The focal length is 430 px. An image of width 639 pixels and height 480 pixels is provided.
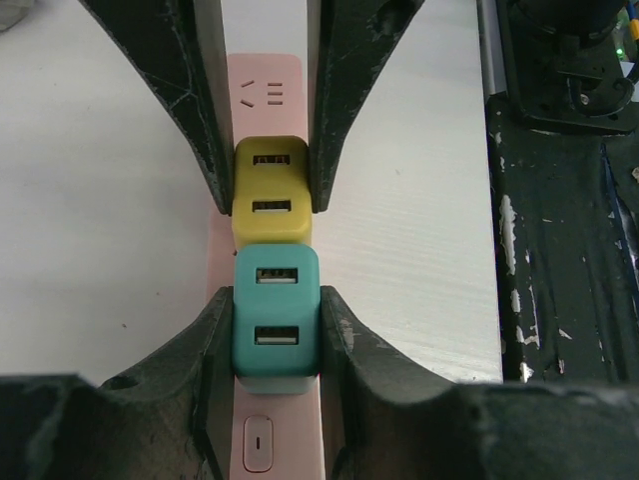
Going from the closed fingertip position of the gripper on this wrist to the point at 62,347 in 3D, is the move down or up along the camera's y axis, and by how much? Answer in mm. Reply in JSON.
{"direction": "down", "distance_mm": 29}

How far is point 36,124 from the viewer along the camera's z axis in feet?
0.774

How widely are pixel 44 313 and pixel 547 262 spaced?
246mm

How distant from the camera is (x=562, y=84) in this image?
28.0 centimetres

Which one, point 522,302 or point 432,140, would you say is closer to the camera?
point 522,302

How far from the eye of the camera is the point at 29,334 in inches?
7.17

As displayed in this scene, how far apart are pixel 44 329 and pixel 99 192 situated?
0.075 metres

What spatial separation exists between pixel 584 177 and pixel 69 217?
0.283 m

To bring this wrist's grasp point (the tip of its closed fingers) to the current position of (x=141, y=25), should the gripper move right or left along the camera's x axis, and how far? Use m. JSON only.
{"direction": "left", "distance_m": 0.021}

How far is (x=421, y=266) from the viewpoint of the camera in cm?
22.0

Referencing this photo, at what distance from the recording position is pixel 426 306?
21.1 cm

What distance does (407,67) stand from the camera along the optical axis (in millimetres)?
287

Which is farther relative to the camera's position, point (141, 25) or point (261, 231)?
point (261, 231)

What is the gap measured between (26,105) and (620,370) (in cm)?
34.1

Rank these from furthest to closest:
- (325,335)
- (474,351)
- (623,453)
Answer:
(474,351), (325,335), (623,453)

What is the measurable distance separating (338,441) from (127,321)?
14.3 cm

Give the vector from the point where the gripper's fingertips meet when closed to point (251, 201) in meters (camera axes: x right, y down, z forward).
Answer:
(-0.008, -0.031, -0.011)

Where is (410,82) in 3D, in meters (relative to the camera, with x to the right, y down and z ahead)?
(0.058, -0.100, 0.281)

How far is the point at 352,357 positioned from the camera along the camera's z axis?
87mm

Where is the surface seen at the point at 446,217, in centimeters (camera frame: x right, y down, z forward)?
(6.7, -1.2, 23.6)

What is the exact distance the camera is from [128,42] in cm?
8.5

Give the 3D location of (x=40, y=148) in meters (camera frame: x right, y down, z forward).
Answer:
(-0.156, -0.051, 0.228)

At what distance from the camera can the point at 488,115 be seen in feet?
0.908

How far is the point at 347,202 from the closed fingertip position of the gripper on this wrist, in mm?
98

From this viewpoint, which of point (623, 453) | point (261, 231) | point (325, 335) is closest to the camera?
point (623, 453)

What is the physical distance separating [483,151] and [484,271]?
78mm
